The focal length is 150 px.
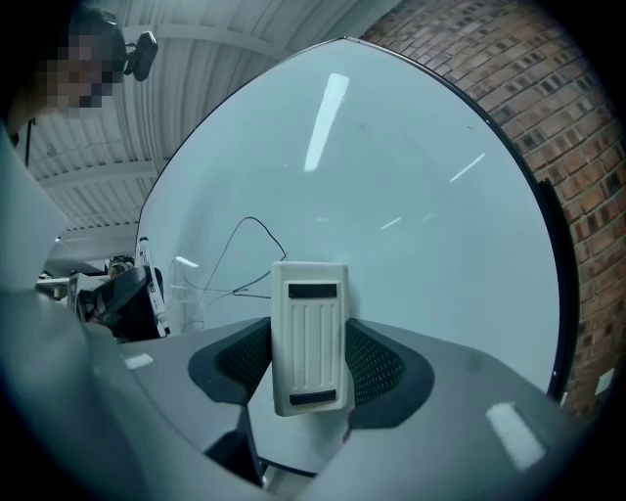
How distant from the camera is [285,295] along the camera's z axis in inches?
4.02

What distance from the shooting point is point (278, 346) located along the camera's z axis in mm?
96

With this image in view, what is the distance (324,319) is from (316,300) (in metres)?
0.015

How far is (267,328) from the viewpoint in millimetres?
99

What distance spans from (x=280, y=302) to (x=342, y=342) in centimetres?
5.7

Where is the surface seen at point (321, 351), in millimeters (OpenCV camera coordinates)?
(7, 79, 98)

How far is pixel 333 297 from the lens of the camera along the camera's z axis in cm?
10.6

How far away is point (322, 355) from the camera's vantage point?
3.83 inches

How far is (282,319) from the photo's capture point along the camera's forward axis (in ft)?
0.325

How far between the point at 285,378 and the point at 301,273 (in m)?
0.085

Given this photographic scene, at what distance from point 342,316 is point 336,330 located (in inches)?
0.45

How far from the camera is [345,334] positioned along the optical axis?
0.334ft

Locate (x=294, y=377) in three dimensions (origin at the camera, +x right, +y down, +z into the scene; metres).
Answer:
(-0.014, 0.100, 0.092)

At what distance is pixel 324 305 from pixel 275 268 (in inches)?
1.77

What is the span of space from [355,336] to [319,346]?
2.8cm

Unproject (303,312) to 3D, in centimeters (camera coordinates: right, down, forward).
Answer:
(-0.6, 4.8, 10.2)

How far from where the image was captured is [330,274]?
4.23 inches

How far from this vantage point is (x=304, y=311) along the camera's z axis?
0.336 ft
